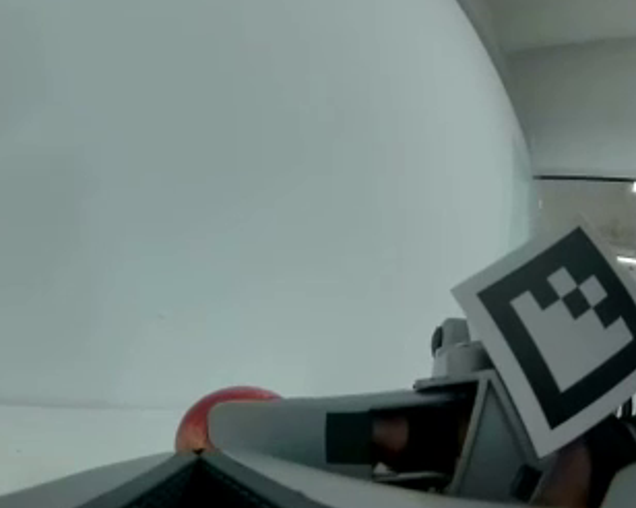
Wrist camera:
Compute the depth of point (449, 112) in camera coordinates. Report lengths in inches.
Depth: 43.9in.
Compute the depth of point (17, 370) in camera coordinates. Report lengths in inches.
Depth: 9.8in.
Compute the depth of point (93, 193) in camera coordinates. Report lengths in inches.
Depth: 12.8in.
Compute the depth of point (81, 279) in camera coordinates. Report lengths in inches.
Depth: 12.4in.
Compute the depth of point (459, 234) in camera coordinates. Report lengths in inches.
Depth: 47.4in.
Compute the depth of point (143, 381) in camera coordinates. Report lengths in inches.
Depth: 15.0in.
